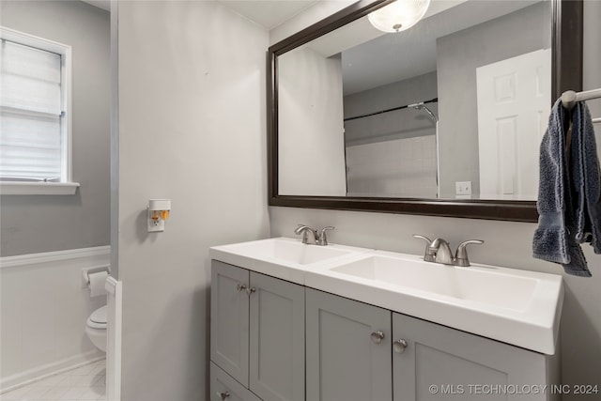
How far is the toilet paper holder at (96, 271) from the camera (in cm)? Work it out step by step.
Endpoints: (82, 273), (109, 273)
Actual size: about 20.2 cm
Apparent size = 109 - 82 = 27 px
Focal length: about 300 px
Depth = focal length * actual size / apparent size = 300 * 20.2 / 27 = 224.4 cm
